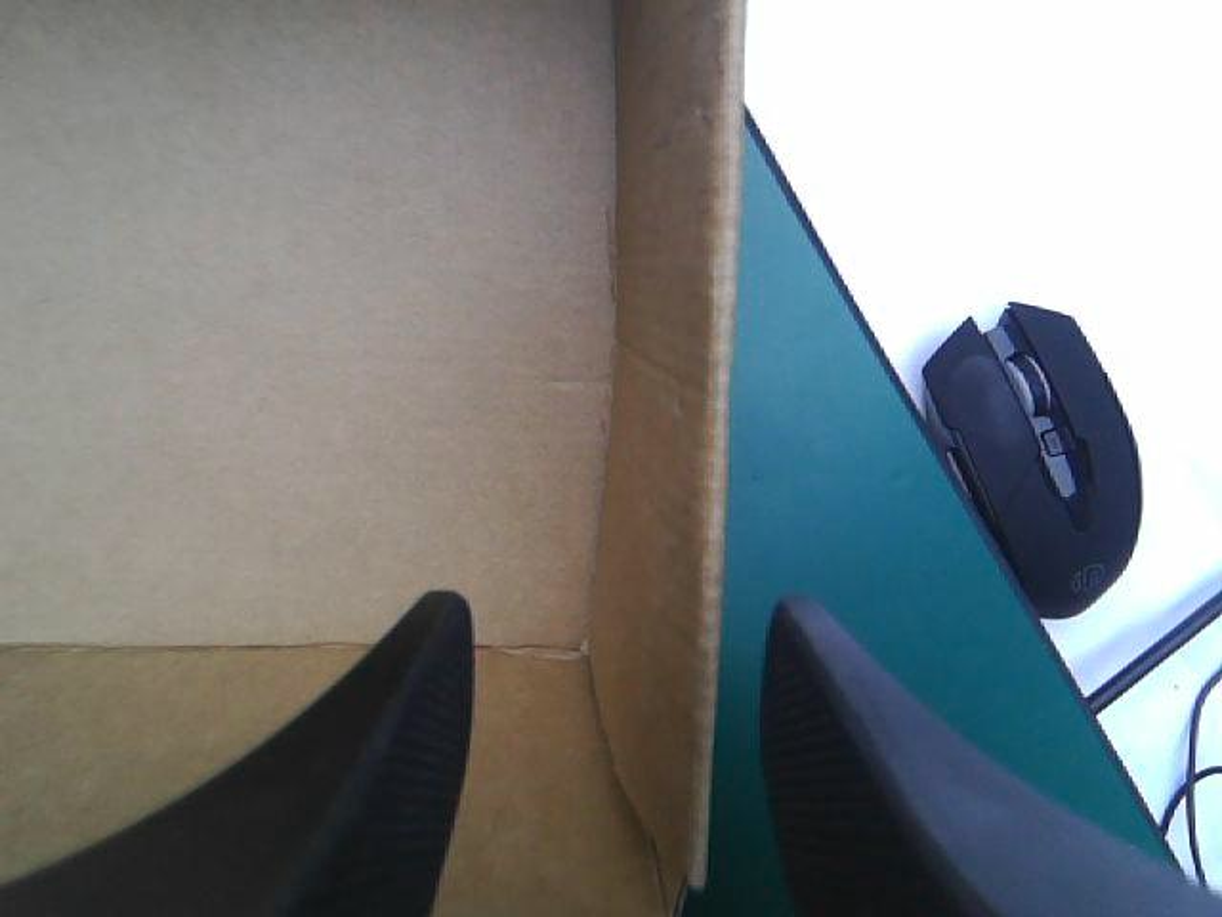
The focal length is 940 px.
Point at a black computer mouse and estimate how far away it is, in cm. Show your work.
Pixel: (1041, 461)
Opposite edges: (976, 327), (1118, 576)
Apparent size = sqrt((1118 - 976)^2 + (576 - 327)^2) = 287 px
Actual size: about 9.3 cm
Distance = focal length * actual size / apparent size = 940 * 9.3 / 287 = 30.5 cm
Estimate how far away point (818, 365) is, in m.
0.22
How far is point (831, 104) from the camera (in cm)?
29.2
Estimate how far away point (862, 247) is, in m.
0.30
